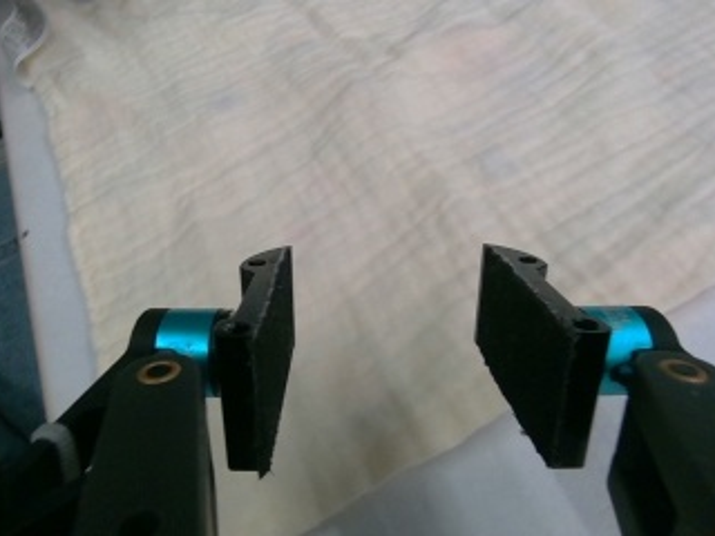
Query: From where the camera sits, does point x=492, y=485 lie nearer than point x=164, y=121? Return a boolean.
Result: true
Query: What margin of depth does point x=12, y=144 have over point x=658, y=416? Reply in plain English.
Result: By about 0.156 m.
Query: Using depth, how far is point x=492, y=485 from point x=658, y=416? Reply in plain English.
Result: 0.067 m or so.
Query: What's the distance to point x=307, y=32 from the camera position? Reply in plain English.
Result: Depth: 0.233 m.
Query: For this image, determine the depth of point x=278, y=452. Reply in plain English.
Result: Looks like 0.127 m.
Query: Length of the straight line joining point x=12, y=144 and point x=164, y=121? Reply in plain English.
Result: I'd say 0.077 m.
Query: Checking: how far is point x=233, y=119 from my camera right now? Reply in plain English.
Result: Looks like 0.204 m.
